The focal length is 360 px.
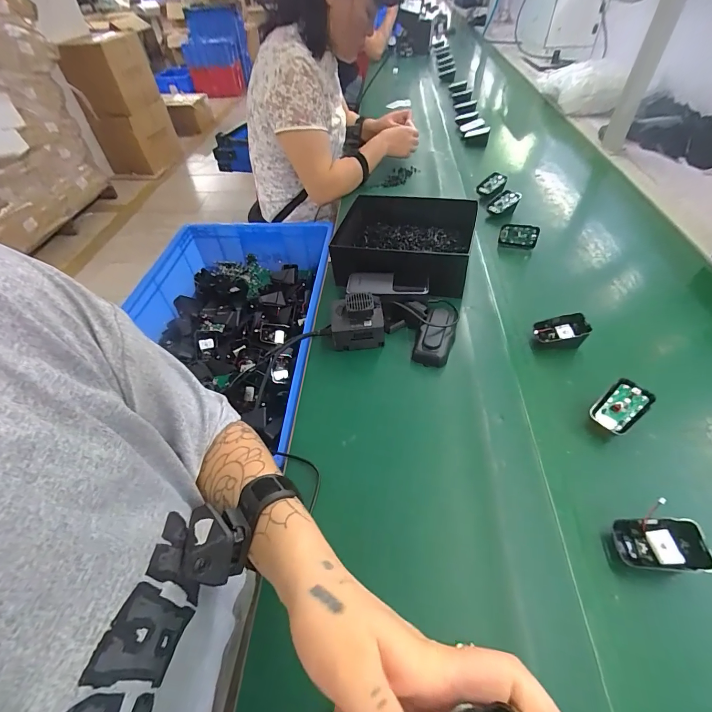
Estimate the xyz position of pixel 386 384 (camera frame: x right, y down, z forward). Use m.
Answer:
(0.044, 0.041, 0.508)

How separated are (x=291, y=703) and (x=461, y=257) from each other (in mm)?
553

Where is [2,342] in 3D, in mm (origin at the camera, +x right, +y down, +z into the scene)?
(-175, -7, 178)

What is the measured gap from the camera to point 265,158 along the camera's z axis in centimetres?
92.7

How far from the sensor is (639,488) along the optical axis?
0.392 m

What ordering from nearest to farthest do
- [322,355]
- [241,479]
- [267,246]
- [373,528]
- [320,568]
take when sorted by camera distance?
[320,568], [241,479], [373,528], [322,355], [267,246]

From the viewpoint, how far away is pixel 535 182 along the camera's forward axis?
93.7 centimetres

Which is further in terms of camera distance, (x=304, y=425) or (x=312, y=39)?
(x=312, y=39)

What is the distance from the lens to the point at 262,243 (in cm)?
94.3

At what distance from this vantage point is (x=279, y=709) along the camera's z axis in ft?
0.978

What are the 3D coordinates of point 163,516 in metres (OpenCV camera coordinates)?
(-0.128, 0.106, 0.238)

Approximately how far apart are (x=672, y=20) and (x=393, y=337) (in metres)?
0.839

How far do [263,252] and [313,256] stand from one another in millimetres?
133

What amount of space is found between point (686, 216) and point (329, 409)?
3.748ft

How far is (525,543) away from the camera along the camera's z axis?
0.366m

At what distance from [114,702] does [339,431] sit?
12.06 inches

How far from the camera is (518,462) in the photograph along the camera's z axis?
1.372 ft

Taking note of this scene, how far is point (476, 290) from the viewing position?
0.626m

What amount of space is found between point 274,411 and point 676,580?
562 mm

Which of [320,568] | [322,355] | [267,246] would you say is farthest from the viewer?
[267,246]

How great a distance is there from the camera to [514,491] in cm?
39.6

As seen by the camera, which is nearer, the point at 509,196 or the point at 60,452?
the point at 60,452

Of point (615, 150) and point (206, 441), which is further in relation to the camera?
point (615, 150)
